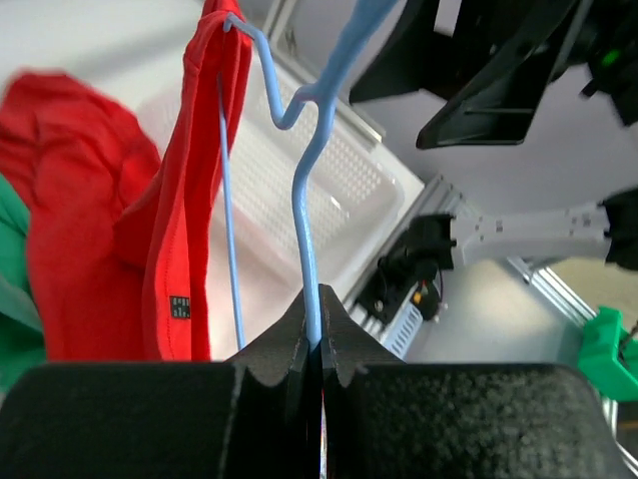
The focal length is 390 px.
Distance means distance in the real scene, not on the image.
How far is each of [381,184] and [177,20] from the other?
0.50 metres

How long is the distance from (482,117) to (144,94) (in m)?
0.56

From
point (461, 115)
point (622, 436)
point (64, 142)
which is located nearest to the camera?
point (461, 115)

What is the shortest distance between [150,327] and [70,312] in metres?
0.20

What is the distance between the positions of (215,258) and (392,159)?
459 millimetres

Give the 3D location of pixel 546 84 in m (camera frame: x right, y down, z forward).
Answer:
(0.147, -0.100, 0.253)

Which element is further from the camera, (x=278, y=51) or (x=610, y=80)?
(x=278, y=51)

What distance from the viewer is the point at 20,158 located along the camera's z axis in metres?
0.49

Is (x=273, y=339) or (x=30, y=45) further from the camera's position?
(x=30, y=45)

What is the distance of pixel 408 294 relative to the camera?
2.246 feet

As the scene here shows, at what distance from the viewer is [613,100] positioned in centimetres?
32.3

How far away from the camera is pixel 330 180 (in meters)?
0.70

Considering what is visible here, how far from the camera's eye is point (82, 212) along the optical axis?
469mm

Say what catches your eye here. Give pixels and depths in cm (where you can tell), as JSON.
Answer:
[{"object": "small black tag", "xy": [178, 306], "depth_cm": 28.6}, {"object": "blue hanger", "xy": [303, 229]}]

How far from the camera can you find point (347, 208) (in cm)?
70.5

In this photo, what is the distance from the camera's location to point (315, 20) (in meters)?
0.81

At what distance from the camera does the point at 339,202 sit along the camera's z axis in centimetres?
70.7

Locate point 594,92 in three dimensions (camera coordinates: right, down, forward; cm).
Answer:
(23.0, -12.2, 32.5)
